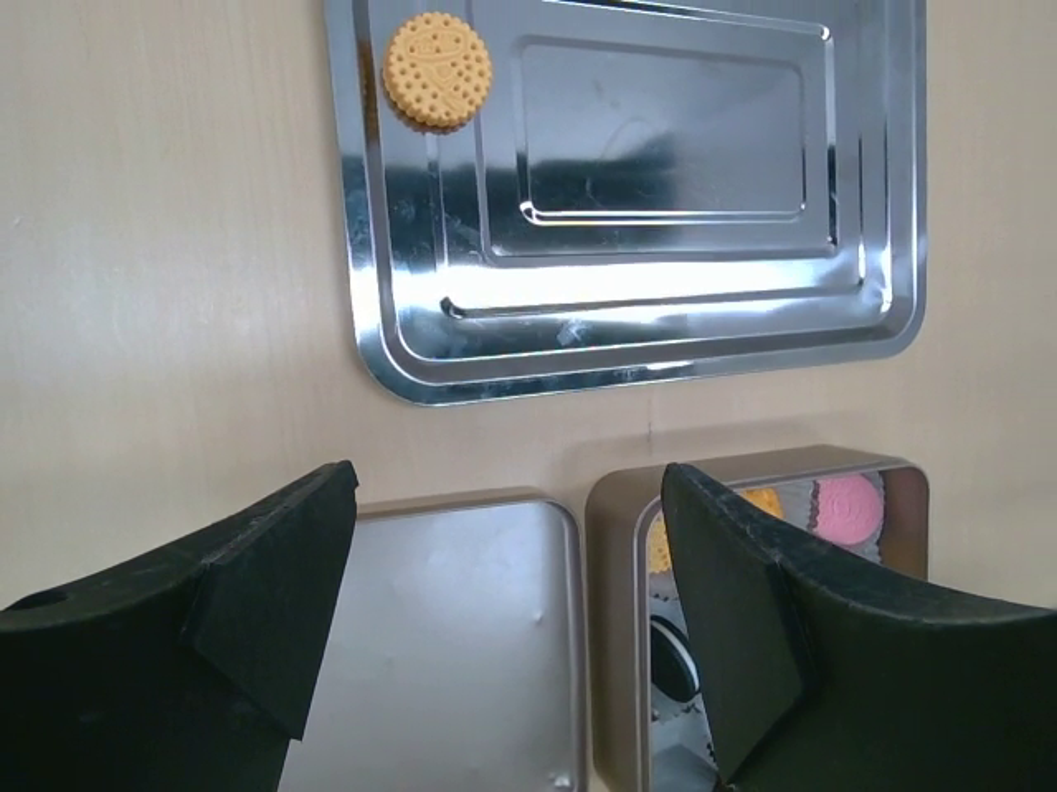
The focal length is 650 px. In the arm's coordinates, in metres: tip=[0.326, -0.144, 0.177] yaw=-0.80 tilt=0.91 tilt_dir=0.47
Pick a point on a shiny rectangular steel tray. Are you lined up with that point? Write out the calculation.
Shiny rectangular steel tray: at (681, 190)
Going straight down, the gripper lands at: (398, 429)
Offset right in the picture: about 0.150 m
Offset up in the picture: about 0.123 m
Picture right, in the arm's axes = (cos(yaw), sin(yaw)) = (cos(-0.80), sin(-0.80)) = (0.697, -0.717)
Picture up, in the arm's axes = (-sin(yaw), cos(yaw)) = (0.717, 0.697)
Move = offset right * picture right + offset up * picture up = 0.150 * (0.697, -0.717) + 0.123 * (0.717, 0.697) = (0.193, -0.022) m
New position = tip + move = (0.326, -0.144) + (0.193, -0.022) = (0.519, -0.166) m
Distance to move = sqrt(0.193^2 + (-0.022)^2) = 0.194 m
Lined up (within 0.02 m)? 0.194 >= 0.02, so no
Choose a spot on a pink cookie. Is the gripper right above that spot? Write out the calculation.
Pink cookie: at (849, 502)
Going straight down, the gripper lands at: (398, 429)
Offset right in the picture: about 0.254 m
Offset up in the picture: about -0.050 m
Picture right, in the arm's axes = (cos(yaw), sin(yaw)) = (cos(-0.80), sin(-0.80)) = (0.697, -0.717)
Picture up, in the arm's axes = (-sin(yaw), cos(yaw)) = (0.717, 0.697)
Move = offset right * picture right + offset up * picture up = 0.254 * (0.697, -0.717) + (-0.050) * (0.717, 0.697) = (0.141, -0.217) m
New position = tip + move = (0.326, -0.144) + (0.141, -0.217) = (0.467, -0.361) m
Distance to move = sqrt(0.141^2 + (-0.217)^2) = 0.259 m
Lined up (within 0.02 m)? 0.259 >= 0.02, so no
